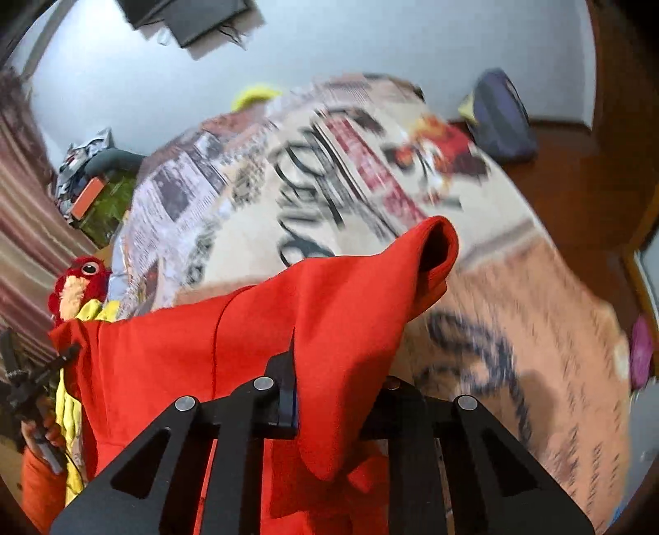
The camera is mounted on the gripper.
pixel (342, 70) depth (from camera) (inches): 36.7
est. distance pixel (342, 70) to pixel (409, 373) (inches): 50.9
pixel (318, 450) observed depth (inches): 2.6
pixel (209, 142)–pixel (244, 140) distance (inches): 4.4
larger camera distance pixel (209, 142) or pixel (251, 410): pixel (209, 142)
